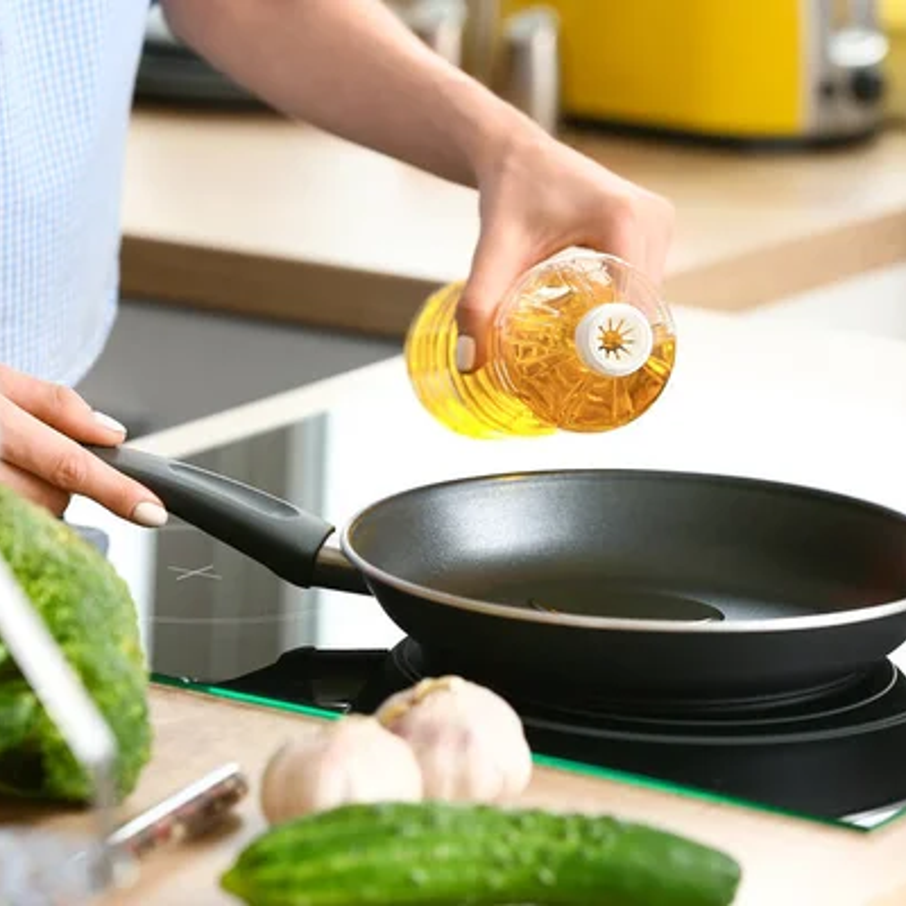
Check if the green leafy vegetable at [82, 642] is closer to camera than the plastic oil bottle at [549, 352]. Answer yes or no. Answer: yes
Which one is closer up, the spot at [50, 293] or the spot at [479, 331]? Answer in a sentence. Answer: It looks like the spot at [479, 331] is nearer.
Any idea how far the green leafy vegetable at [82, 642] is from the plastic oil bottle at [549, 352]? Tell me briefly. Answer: Looks like 0.44 m.
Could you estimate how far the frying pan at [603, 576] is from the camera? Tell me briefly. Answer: Approximately 1.55 m.
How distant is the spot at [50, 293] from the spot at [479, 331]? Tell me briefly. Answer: 0.39 m
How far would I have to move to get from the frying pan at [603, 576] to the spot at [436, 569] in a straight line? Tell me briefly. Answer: Roughly 0.07 m.
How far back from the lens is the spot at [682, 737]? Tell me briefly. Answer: 1.37 m, roughly.
